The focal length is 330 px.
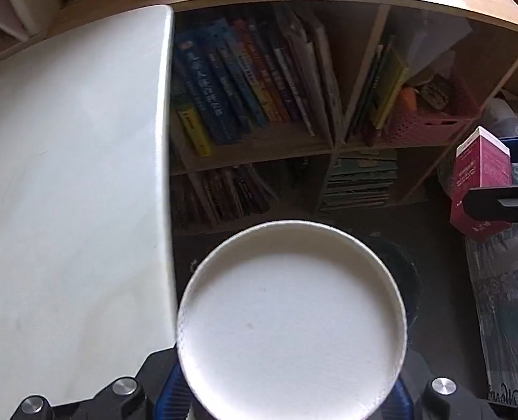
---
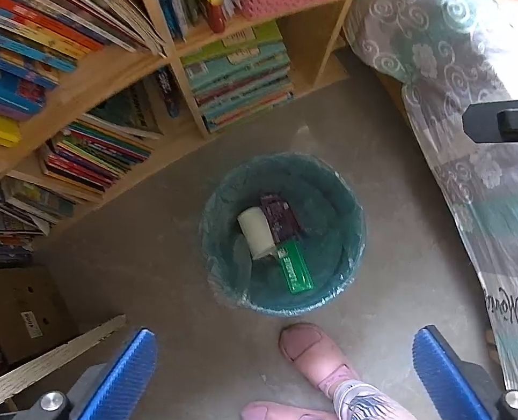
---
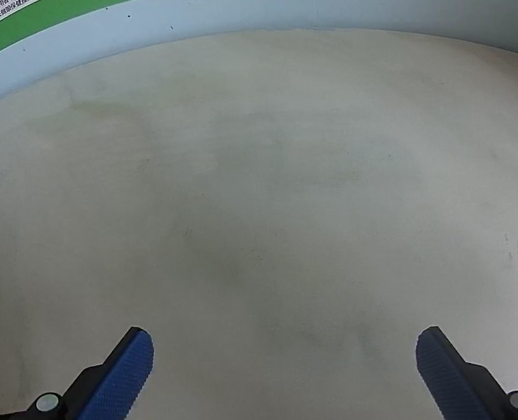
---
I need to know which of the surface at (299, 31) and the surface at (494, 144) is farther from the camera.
surface at (299, 31)
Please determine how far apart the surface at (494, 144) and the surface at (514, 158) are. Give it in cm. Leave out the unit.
2.4
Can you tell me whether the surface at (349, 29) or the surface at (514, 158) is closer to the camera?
surface at (514, 158)
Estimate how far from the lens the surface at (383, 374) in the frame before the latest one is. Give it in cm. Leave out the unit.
70.3
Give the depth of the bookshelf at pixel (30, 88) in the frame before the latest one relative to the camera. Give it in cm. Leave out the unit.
34.8
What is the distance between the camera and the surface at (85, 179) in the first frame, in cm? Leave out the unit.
19.8
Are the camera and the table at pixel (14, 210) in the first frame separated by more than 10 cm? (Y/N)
Y
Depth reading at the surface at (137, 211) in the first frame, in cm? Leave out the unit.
18.9
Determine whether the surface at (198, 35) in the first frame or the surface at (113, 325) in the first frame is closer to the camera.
surface at (113, 325) in the first frame
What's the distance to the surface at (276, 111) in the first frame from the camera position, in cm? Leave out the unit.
63.2
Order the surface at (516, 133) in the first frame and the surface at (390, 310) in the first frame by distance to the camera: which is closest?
surface at (390, 310) in the first frame
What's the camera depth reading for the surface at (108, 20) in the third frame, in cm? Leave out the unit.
37.8
